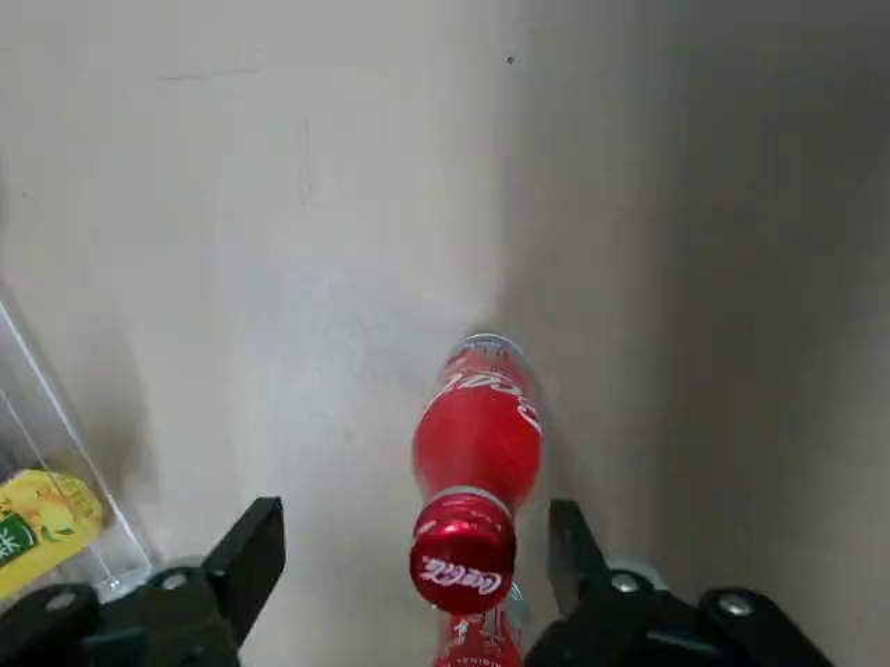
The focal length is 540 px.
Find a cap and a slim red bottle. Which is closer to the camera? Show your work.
Cap: at (462, 559), depth ≈ 13.7 cm
Slim red bottle: at (477, 437), depth ≈ 18.0 cm
Compare the depths: 13.7 < 18.0
Answer: cap
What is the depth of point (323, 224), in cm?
30.6
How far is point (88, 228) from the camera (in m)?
0.324
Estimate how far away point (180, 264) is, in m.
0.322
